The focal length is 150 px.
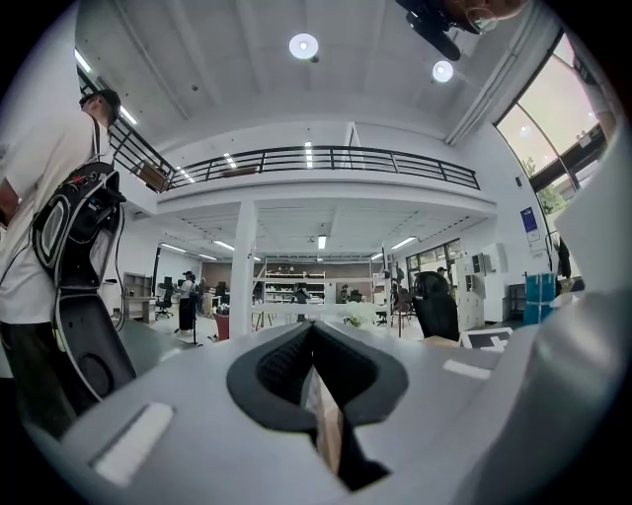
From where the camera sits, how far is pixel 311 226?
12.889 ft

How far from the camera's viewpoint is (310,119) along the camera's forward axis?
2.98 metres

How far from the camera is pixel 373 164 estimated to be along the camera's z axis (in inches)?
101.77

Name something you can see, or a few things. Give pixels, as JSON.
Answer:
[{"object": "backpack", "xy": [60, 255]}]

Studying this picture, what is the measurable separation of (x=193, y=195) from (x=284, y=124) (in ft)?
13.58

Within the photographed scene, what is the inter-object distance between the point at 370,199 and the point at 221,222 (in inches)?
139.74

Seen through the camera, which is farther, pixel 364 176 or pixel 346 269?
pixel 346 269

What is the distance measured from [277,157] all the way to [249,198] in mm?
1177

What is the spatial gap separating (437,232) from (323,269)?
16.702ft

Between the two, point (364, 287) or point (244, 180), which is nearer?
point (244, 180)

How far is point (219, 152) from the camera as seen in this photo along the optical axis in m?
4.91

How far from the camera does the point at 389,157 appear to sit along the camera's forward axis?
8.704ft

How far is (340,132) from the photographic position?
448.5 cm

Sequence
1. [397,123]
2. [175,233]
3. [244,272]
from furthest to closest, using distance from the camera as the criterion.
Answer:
[175,233] > [397,123] > [244,272]

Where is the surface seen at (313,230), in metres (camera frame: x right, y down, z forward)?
(0.021, -0.567, 4.208)

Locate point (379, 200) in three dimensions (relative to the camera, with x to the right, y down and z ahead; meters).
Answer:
(1.075, -0.797, 2.213)

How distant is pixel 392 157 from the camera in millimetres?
2558

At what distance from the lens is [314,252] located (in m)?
2.38
